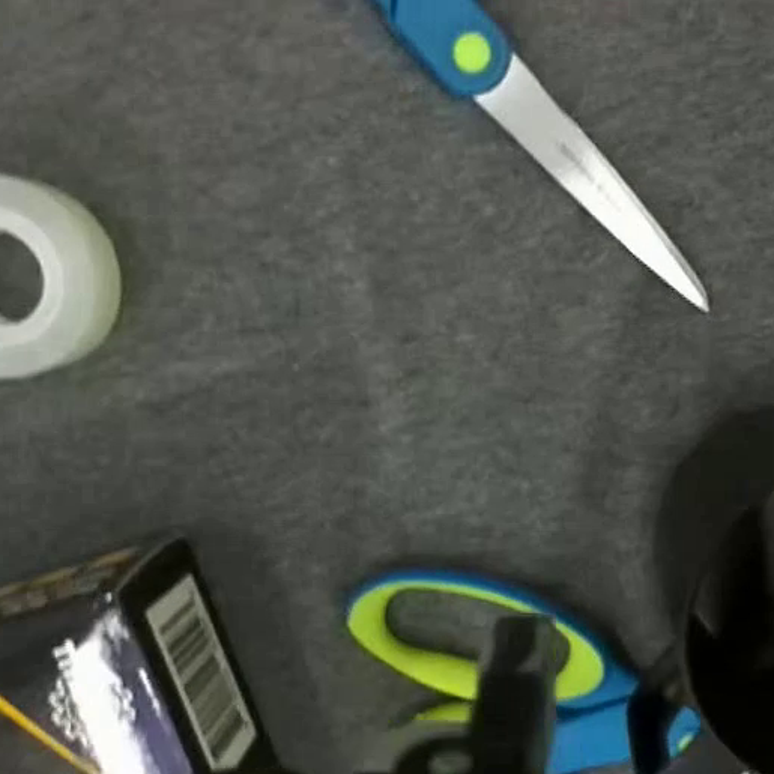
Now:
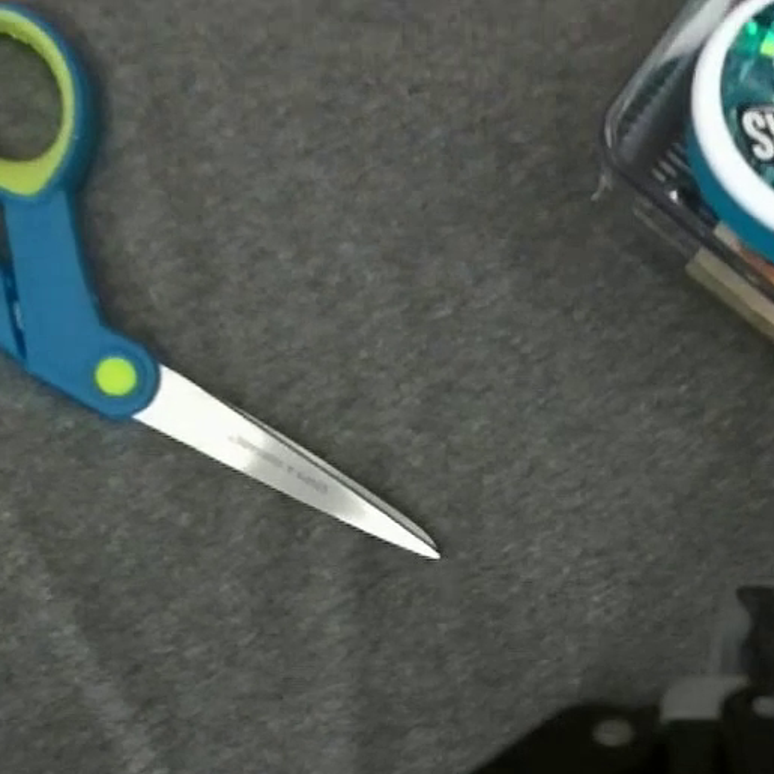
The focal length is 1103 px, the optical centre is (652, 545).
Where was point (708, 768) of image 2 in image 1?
on the gripper
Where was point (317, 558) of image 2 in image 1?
[596, 281]
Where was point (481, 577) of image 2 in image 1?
[735, 342]
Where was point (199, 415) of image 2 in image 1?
[532, 113]
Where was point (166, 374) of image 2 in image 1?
[514, 64]
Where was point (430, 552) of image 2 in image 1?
[702, 304]
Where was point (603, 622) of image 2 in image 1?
out of view
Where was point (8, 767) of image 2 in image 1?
[275, 396]
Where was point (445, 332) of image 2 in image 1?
out of view
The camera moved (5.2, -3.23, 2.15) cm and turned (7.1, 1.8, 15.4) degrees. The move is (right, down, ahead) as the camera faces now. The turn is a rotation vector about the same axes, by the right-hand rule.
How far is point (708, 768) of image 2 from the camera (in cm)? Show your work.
In image 1: it moves with the camera, so can't triangulate
Depth ≈ 12.5 cm
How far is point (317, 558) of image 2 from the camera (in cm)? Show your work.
In image 1: (596, 281)
Lens distortion: small
Without the rotation = (596, 281) rotated by (-7.1, -1.8, -15.4) degrees = (514, 448)
Parallax in x = 514 − 317 = 197 px
Pixels from centre = 514 − 652 = -138 px
Depth = (focal length × move right − pixels from centre × move ahead) ÷ parallax = (1103 × 5.2 − (-138) × 2.15) ÷ 197 = (5735.6 − (-296.7)) ÷ 197 = 6032.3 ÷ 197 = 30.6 cm
